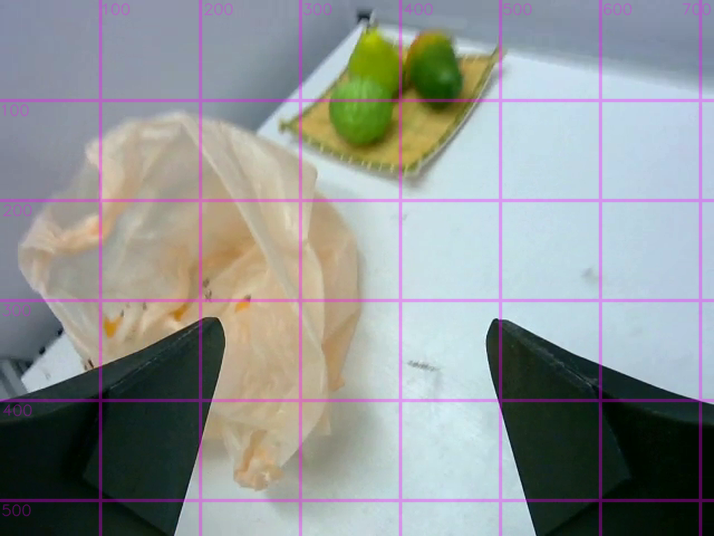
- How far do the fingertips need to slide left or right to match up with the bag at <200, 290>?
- 167 mm left
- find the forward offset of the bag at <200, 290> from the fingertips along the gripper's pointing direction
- 212 mm
